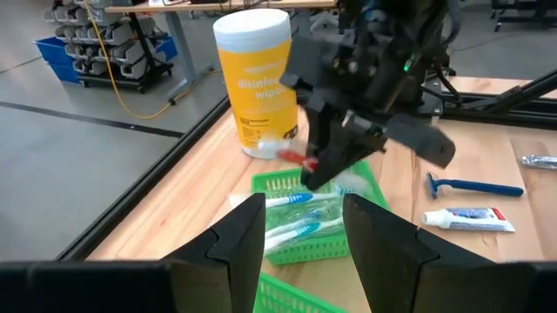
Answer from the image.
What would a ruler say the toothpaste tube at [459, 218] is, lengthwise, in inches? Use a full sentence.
Along its longest axis, the toothpaste tube at [459, 218] measures 3.9 inches.
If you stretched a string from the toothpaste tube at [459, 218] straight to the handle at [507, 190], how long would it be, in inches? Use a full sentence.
The real-world distance between the toothpaste tube at [459, 218] and the handle at [507, 190] is approximately 3.7 inches.
